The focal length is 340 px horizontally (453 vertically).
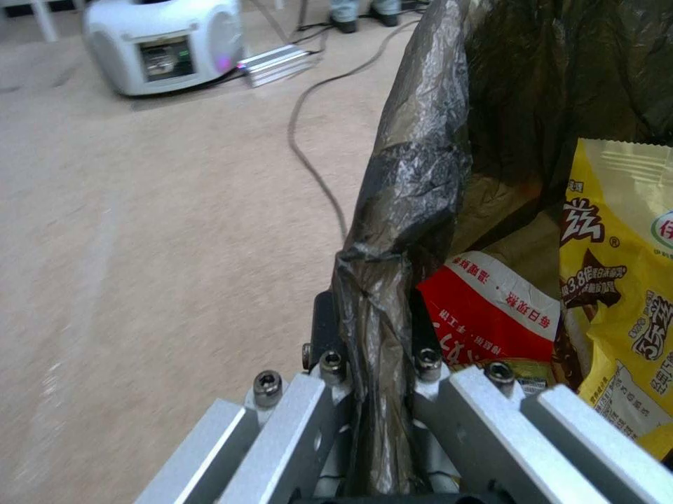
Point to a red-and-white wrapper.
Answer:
(494, 309)

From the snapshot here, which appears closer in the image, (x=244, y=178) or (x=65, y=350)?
(x=65, y=350)

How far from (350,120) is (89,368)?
0.79 metres

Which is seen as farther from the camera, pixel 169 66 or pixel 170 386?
pixel 169 66

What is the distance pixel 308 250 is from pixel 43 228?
0.60m

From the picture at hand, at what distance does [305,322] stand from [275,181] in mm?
351

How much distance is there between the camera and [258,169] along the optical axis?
0.88m

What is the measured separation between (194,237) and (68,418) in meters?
0.33

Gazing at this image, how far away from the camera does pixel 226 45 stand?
123.1cm

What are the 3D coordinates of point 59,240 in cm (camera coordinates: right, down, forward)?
(-59.6, -2.2, 72.9)

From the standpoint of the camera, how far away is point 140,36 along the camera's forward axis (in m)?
1.07

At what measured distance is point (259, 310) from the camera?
0.61 meters

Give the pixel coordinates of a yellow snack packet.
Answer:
(620, 280)

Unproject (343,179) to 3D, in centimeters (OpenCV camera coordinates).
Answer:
(2.2, -13.9, 84.6)

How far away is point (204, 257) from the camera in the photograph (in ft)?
2.26

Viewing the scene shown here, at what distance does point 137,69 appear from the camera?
3.624ft

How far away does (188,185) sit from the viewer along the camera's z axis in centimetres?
84.1

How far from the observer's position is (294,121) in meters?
1.03

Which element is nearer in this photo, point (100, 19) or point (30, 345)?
point (30, 345)
